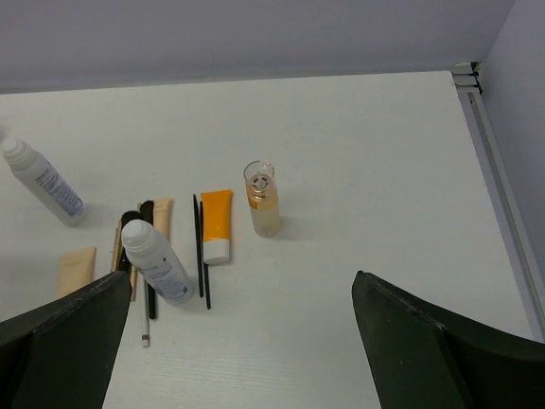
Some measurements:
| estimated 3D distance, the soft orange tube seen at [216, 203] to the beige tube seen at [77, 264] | 208 millimetres |
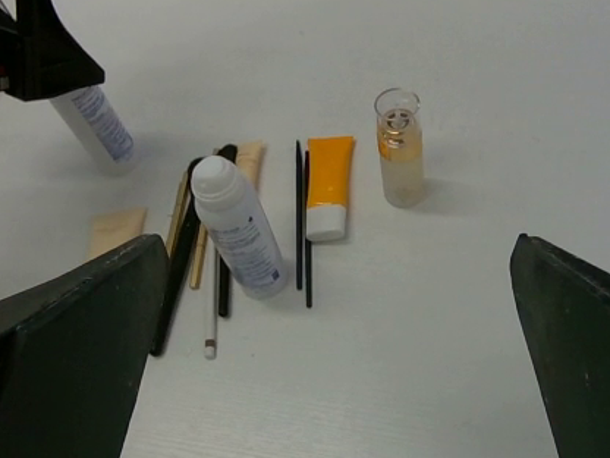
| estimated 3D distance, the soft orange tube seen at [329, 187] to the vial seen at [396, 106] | 115 millimetres |
